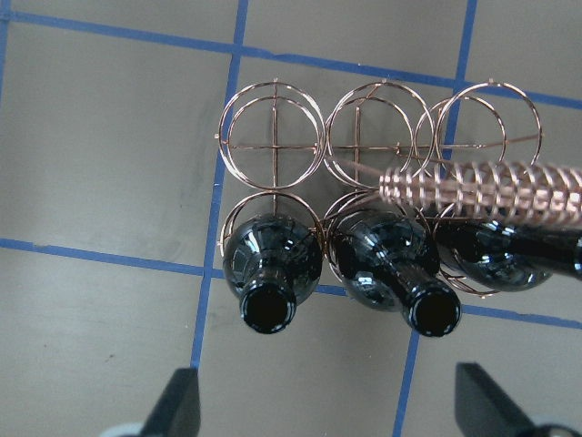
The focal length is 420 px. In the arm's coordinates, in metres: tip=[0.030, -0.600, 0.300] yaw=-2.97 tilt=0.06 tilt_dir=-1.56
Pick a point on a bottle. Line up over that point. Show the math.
Bottle: pixel (274, 286)
Going straight down, the gripper lands at: (309, 297)
Error right in the image: about -0.021 m
Error up in the image: about 0.025 m
Image right, in the arm's axes = (cos(yaw), sin(yaw)) = (cos(-2.97), sin(-2.97)) = (-0.985, -0.171)
Image up, in the arm's axes = (-sin(yaw), cos(yaw)) = (0.171, -0.985)
Move = error right * image right + error up * image up = -0.021 * (-0.985, -0.171) + 0.025 * (0.171, -0.985) = (0.025, -0.021) m
Target = tip + move = (0.030, -0.600) + (0.025, -0.021) = (0.055, -0.621) m
Distance to move = sqrt(0.025^2 + (-0.021)^2) = 0.033 m
Lined up before moving (within 0.02 m)? 0.033 >= 0.02, so no
